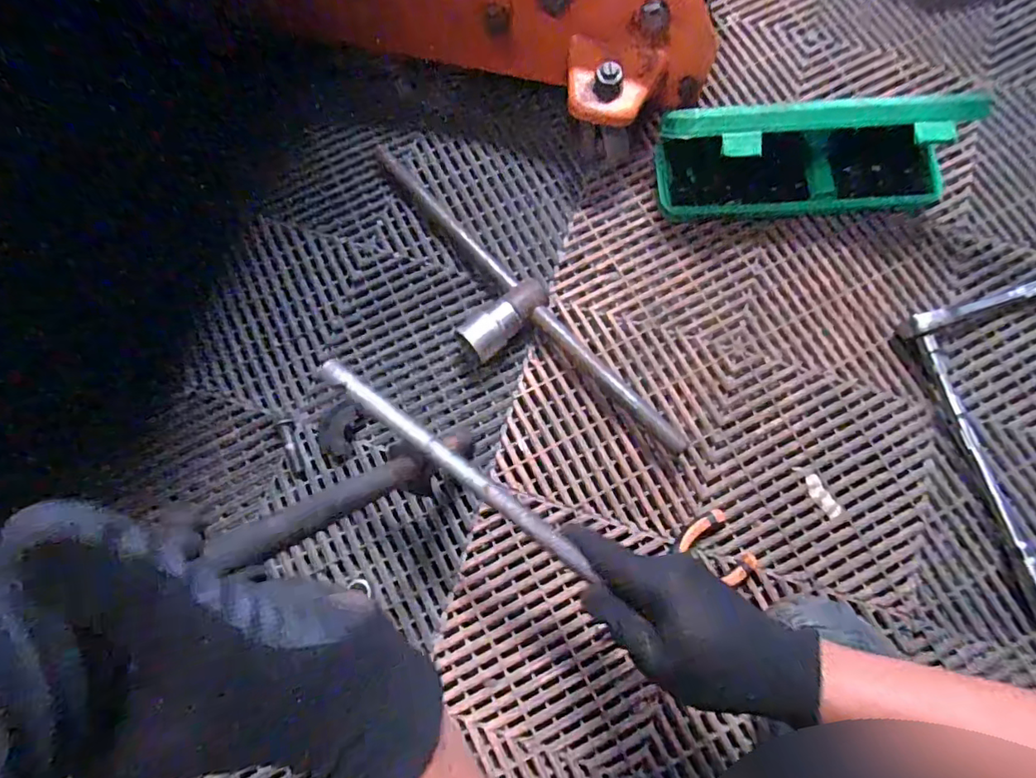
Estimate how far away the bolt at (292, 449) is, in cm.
53.3
